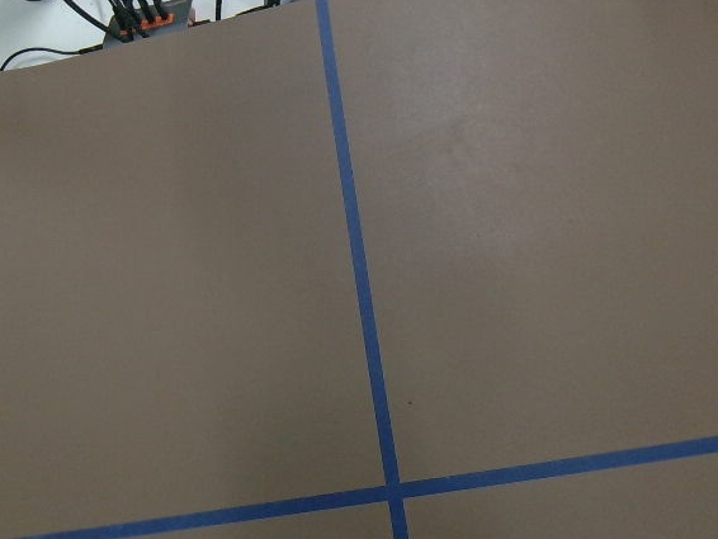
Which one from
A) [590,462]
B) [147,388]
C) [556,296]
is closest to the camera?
[590,462]

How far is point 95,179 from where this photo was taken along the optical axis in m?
0.49

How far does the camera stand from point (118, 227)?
47.5 cm

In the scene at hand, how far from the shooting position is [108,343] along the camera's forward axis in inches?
17.93

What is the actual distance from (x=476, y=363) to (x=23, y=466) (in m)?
0.35

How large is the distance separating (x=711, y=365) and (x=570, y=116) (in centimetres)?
20.1

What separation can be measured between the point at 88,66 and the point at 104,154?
8.8cm

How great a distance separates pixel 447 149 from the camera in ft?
1.47

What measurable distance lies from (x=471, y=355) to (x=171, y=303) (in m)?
0.23

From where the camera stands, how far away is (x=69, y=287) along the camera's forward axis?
47.0 centimetres

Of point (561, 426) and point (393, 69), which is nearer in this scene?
point (561, 426)

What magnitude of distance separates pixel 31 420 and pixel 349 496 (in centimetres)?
25.5

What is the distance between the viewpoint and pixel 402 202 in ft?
1.46

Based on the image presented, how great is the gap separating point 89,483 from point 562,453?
34.1 cm

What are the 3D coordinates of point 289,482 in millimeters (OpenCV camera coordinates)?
(-49, 150, 413)

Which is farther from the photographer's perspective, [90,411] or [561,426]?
[90,411]

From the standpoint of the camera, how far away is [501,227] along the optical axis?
1.410 feet

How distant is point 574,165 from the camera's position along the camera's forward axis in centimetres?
43.2

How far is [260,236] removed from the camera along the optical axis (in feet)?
1.49

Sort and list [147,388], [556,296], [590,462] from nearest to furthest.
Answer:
1. [590,462]
2. [556,296]
3. [147,388]

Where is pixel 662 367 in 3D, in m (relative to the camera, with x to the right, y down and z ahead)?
(0.204, 0.066, 0.394)

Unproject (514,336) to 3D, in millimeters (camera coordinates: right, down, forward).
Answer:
(109, 47, 412)
